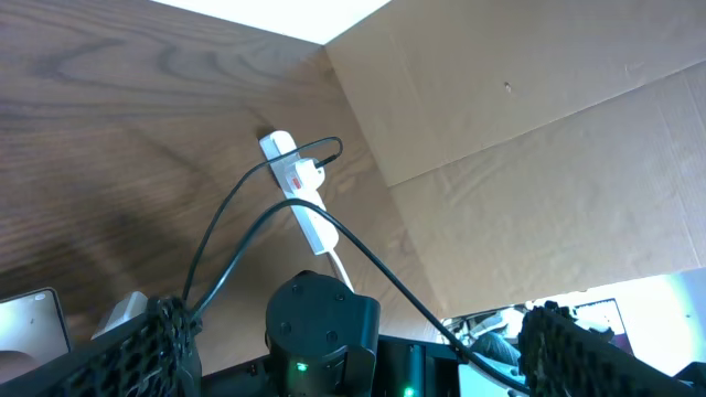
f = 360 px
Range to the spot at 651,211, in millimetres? approx. 755 millimetres
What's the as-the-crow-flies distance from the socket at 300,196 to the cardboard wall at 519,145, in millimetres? approx. 541 millimetres
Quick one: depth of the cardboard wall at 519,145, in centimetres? approx. 81.9 centimetres
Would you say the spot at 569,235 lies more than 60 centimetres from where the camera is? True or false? true
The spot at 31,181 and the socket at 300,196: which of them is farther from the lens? the socket at 300,196
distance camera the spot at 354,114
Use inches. approx. 37.2 inches
